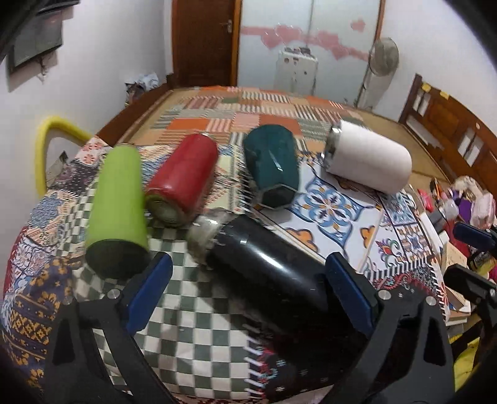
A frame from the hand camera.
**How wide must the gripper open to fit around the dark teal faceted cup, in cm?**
~5.8 centimetres

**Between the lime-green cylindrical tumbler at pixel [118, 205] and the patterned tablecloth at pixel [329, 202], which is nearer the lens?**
The lime-green cylindrical tumbler

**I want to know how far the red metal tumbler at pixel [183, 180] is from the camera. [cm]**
~17.8 centimetres

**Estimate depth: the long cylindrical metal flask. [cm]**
~11.0 centimetres

